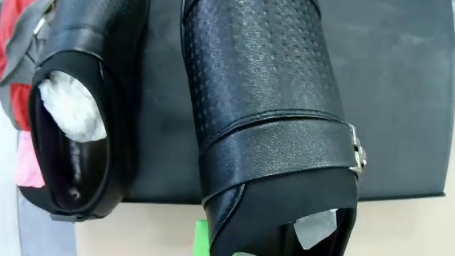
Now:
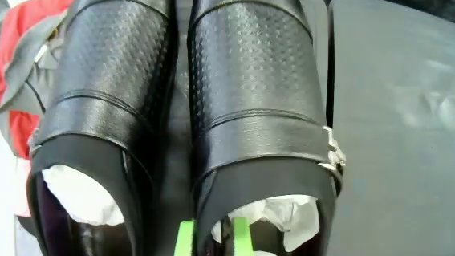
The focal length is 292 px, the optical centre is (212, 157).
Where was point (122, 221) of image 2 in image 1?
[104, 135]
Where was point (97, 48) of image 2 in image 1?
out of view
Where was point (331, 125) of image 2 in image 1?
hidden
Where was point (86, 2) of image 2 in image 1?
out of view
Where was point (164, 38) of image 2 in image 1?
out of view
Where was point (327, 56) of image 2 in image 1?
out of view
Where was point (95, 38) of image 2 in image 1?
out of view
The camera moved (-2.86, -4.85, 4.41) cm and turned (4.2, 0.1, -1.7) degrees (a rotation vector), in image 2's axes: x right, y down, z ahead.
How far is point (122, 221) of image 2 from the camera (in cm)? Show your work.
Match in image 1: (104, 135)
Lens distortion: too large to triangulate
Estimated depth ≈ 19.5 cm
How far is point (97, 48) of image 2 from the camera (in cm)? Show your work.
Match in image 1: out of view, so can't triangulate
Estimated depth ≈ 14.7 cm
